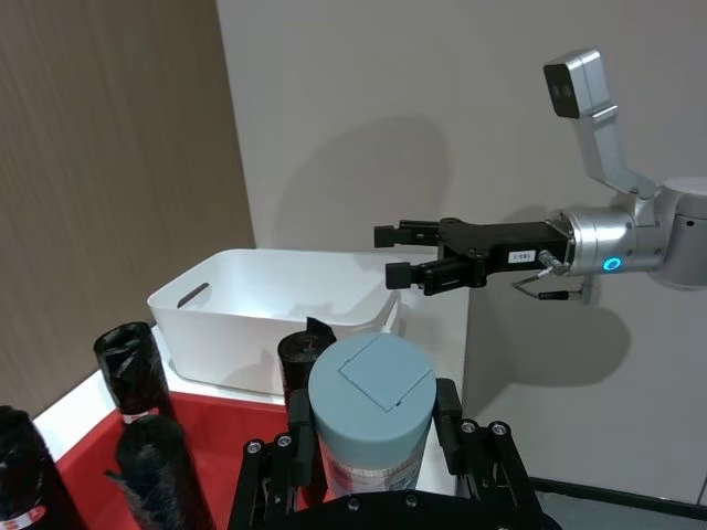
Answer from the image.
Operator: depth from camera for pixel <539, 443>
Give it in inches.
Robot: 42.5 in
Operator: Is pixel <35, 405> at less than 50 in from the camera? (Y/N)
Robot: Y
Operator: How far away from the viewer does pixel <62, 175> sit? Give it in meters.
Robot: 0.542 m
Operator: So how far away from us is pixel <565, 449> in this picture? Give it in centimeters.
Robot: 106.9 cm
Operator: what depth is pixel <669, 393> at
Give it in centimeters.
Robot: 94.9 cm
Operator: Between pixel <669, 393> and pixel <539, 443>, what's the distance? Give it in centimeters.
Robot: 31.3 cm
